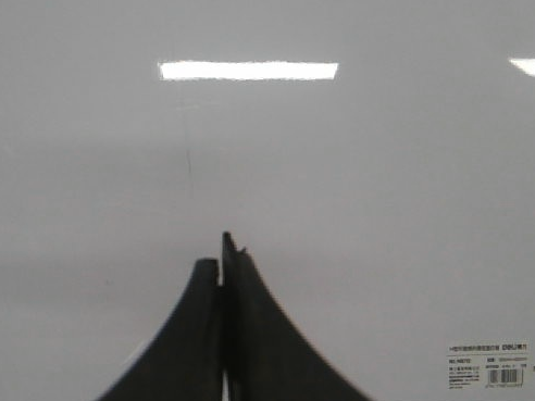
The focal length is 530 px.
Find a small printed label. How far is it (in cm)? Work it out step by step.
Pixel: (482, 365)
Opposite edges: (448, 365), (526, 364)
Apparent span = √((526 − 448)² + (365 − 364)²) = 78 px
True span ≈ 4.7 cm
Depth = focal length × true span / apparent span = 530 × 4.7 / 78 = 31.9 cm
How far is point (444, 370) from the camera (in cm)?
32.4
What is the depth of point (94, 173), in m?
0.311
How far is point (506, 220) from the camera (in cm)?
31.6
